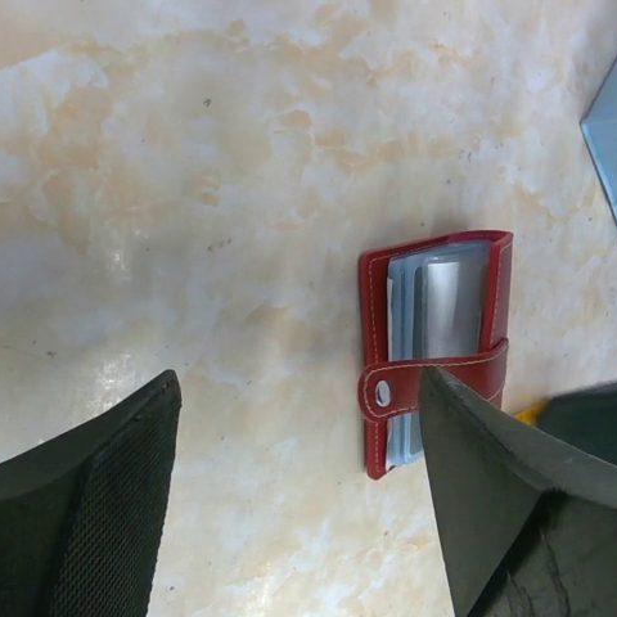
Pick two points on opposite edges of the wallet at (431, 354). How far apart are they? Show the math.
Physical size ≈ 5.7 cm
Endpoints: (364, 354), (506, 355)
Size in pixels = √((506 − 364)² + (355 − 354)²) = 142 px
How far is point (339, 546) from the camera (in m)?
0.254
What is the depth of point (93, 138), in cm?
15.2
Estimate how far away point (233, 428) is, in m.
0.202
